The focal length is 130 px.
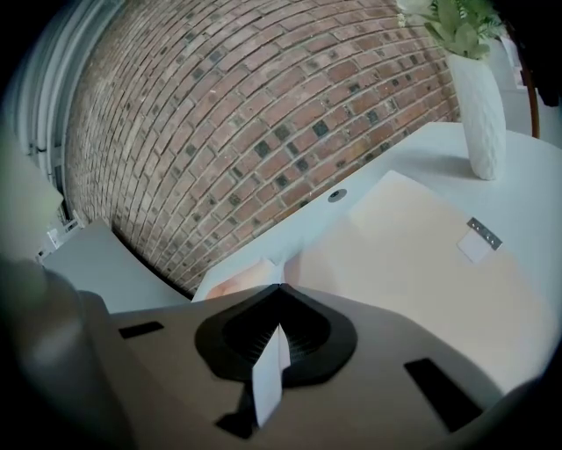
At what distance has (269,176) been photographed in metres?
0.42

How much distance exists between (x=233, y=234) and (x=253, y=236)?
0.09 m

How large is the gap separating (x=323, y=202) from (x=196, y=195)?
0.46m

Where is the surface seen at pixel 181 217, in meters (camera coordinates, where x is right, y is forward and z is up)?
(-0.442, 0.503, 0.013)

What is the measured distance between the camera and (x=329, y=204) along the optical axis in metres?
0.35

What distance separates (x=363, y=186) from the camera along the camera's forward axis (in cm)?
30.7

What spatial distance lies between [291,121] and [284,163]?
0.430 ft

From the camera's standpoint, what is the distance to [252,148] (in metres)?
0.38

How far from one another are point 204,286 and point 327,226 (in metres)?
0.60

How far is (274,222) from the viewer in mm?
508

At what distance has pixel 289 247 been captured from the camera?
33.6 cm

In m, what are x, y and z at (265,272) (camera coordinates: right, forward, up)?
(-0.037, 0.297, -0.123)

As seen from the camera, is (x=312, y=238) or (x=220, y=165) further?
(x=220, y=165)

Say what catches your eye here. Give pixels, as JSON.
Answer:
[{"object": "white ribbed vase", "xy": [482, 115]}]

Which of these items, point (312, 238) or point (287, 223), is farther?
point (287, 223)

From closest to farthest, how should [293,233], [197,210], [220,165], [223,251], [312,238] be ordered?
[312,238], [293,233], [220,165], [197,210], [223,251]

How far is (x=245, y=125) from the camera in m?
0.34

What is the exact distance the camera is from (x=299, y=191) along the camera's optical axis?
0.45 meters
